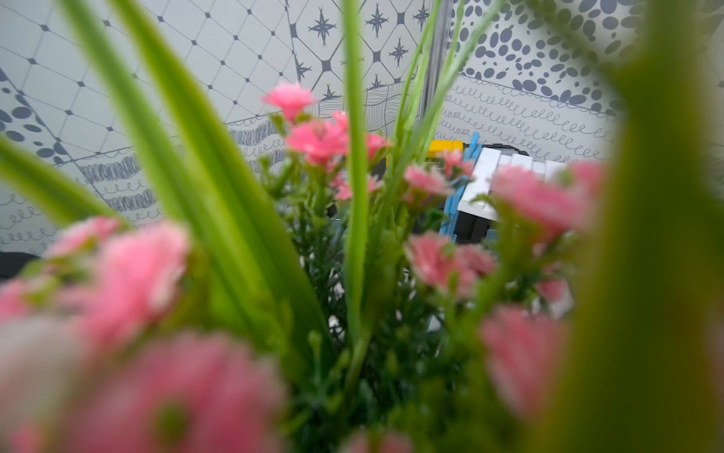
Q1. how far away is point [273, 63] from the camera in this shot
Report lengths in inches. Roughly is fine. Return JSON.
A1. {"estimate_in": 17}

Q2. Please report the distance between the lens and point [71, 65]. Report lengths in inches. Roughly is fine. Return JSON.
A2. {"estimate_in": 12}

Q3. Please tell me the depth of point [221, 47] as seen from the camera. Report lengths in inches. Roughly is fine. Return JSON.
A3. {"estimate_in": 15}

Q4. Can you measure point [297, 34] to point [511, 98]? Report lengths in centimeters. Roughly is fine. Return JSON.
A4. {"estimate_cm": 41}

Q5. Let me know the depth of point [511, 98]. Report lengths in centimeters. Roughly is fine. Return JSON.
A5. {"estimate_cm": 49}

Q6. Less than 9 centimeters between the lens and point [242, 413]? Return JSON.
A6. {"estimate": true}

